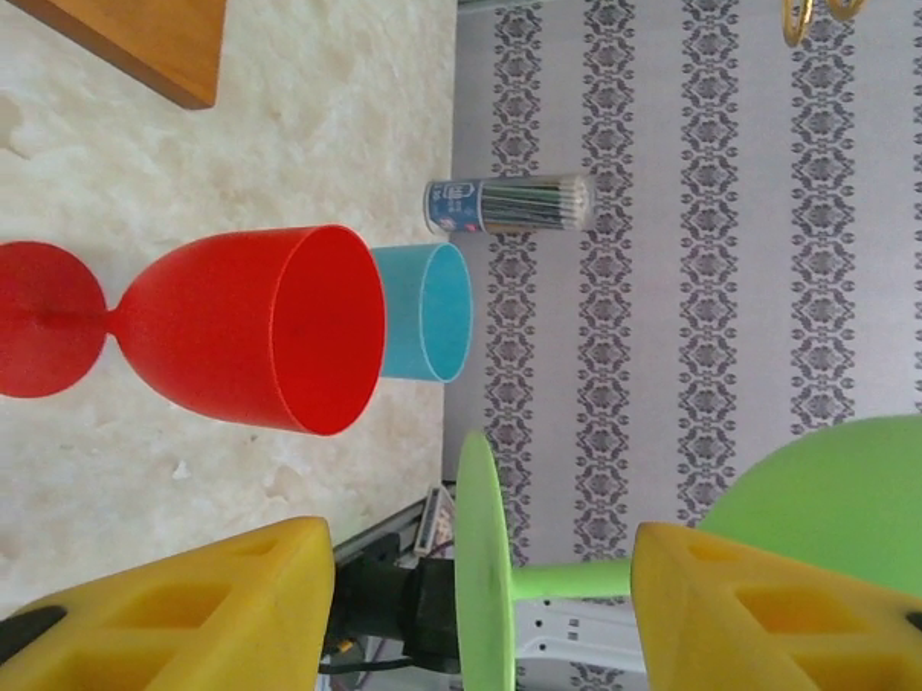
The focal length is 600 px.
How far are the pincers' tips from the green stem at (x=577, y=584)? No need to be exact. Write numbers in words. three inches
